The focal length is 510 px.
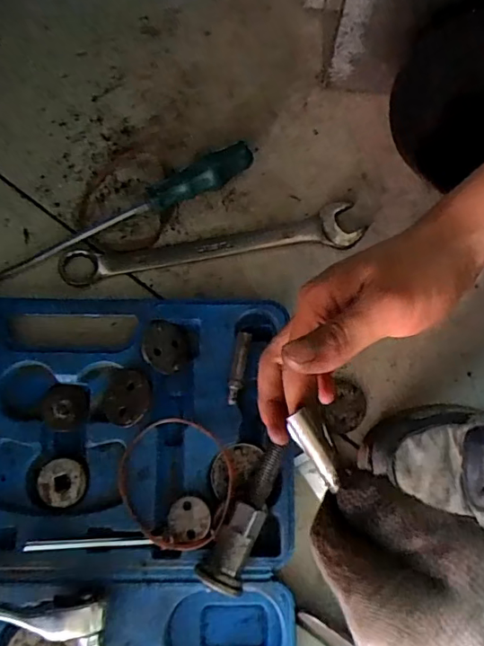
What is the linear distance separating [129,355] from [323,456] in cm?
19.6

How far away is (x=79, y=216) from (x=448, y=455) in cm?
35.1

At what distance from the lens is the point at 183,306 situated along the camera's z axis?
401 mm

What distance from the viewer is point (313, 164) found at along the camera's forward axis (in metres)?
0.457

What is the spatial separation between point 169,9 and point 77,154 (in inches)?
6.55

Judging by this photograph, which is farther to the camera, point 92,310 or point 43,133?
point 43,133

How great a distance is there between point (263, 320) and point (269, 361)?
114 mm

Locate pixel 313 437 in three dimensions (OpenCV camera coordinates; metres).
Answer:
(0.034, 0.054, 0.246)

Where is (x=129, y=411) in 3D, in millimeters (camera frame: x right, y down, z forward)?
(-81, 64, 373)

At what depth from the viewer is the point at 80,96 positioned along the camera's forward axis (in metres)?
0.460

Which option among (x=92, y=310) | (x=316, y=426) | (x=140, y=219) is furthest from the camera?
(x=140, y=219)

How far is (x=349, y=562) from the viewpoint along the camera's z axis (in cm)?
21.5

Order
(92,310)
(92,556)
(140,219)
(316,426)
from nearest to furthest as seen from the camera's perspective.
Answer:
(316,426) → (92,556) → (92,310) → (140,219)

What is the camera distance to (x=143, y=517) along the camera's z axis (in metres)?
0.369

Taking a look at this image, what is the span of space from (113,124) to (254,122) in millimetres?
128

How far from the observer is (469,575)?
194mm

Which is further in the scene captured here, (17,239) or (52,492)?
(17,239)

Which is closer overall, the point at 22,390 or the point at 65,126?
the point at 22,390

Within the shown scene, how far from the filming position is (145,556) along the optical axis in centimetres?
36.3

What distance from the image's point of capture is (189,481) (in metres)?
0.374

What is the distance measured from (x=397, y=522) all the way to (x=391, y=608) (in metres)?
0.032

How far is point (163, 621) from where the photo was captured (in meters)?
0.361

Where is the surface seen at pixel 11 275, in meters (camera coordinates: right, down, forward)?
(-0.191, -0.040, 0.424)
